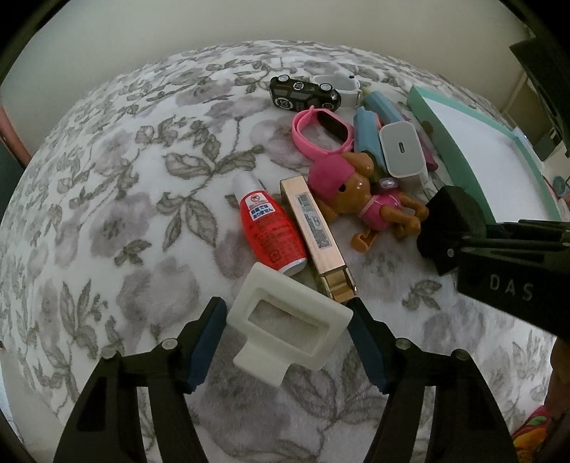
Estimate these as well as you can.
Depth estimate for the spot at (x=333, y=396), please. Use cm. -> Around 9.8 cm
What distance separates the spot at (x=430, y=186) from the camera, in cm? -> Around 15.7 cm
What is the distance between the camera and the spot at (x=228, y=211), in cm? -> Around 14.4 cm
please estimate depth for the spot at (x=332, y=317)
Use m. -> Around 0.090 m
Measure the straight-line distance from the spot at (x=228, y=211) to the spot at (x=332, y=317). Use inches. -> Around 3.8 in
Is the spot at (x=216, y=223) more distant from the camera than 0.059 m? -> Yep
